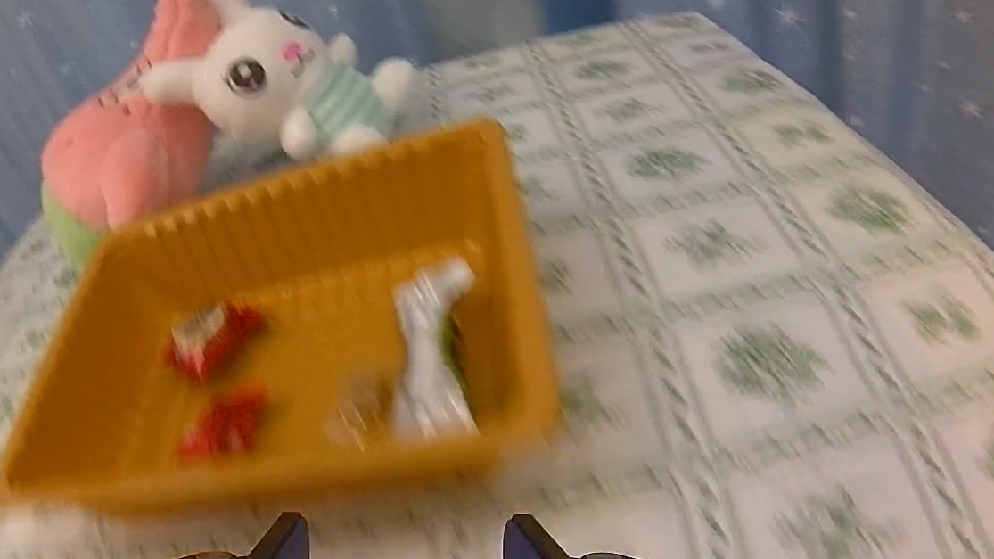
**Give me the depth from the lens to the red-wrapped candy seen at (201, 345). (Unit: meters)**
approx. 0.361m

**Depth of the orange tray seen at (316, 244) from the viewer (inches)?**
approx. 15.7in

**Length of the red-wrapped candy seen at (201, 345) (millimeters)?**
approx. 52mm

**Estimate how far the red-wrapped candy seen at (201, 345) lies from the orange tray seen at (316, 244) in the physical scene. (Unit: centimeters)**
approx. 9.4cm

